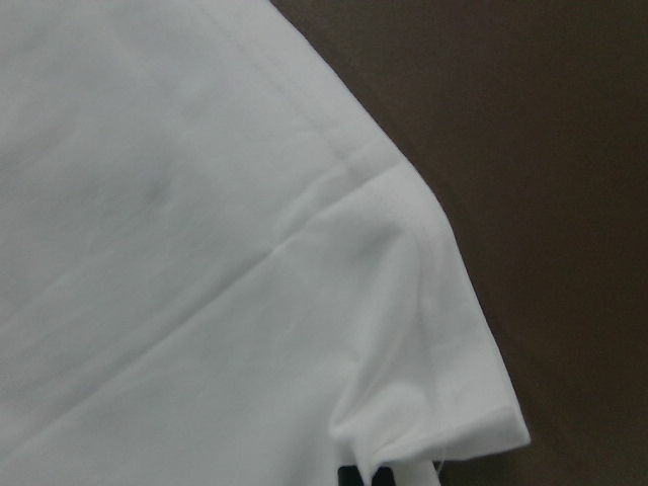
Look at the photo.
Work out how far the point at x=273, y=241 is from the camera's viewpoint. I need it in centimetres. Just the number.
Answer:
17.3
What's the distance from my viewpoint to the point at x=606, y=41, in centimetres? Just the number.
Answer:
18.2
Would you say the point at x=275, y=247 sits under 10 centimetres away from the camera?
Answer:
No
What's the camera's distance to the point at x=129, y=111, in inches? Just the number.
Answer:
7.1
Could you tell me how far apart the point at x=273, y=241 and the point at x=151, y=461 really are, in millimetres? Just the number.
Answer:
91
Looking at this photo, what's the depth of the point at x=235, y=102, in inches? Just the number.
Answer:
7.1
